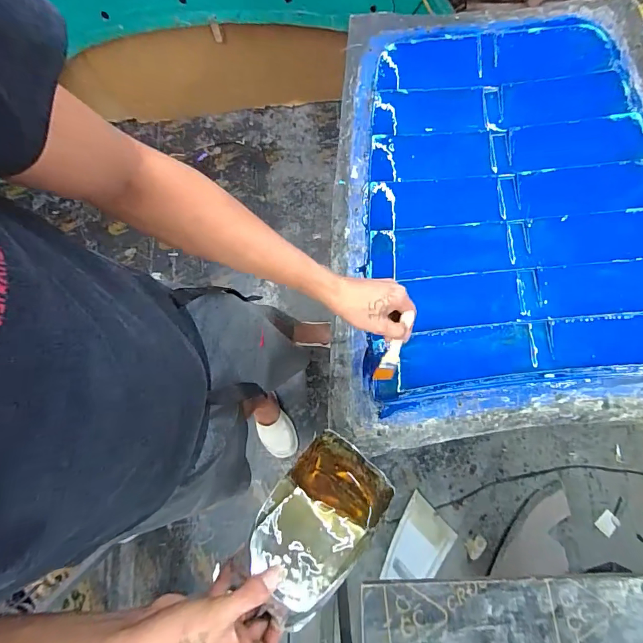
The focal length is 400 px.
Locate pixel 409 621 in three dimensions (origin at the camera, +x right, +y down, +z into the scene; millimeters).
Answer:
(110, 363, 490)

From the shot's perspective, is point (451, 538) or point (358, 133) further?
point (451, 538)

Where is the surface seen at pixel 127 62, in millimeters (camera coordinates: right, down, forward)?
(-679, -922, 1441)

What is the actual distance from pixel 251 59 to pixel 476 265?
1.25 m

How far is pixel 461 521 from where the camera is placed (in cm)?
126.9

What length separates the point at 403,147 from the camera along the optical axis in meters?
0.69

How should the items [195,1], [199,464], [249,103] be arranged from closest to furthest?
[199,464]
[195,1]
[249,103]

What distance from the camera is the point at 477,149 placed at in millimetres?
685

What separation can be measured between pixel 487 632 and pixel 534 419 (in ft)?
0.92

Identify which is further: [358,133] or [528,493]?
[528,493]

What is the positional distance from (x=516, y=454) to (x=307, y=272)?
1201 millimetres

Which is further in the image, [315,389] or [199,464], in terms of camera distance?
[315,389]

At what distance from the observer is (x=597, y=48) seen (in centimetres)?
65.8

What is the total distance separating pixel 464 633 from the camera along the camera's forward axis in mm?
484

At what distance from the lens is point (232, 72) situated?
1463mm

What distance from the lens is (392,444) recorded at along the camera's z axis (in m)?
0.58

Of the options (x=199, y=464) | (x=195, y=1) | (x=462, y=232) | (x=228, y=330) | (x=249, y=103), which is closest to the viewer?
(x=199, y=464)

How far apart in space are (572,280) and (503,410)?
253 millimetres

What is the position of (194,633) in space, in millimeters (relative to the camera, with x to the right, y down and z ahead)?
(-103, 261, 360)

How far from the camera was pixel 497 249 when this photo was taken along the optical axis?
2.149 ft

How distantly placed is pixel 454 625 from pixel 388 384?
30.4 centimetres

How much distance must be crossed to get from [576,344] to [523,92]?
478mm

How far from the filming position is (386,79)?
2.325 ft
